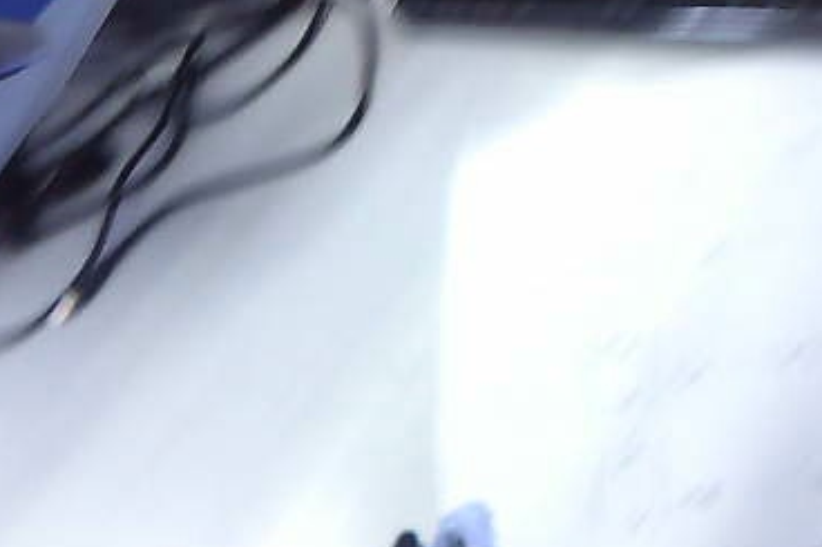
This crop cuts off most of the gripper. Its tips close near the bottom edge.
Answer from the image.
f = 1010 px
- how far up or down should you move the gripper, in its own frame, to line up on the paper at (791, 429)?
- down: 155 mm
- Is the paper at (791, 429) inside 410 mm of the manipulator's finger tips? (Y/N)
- Y
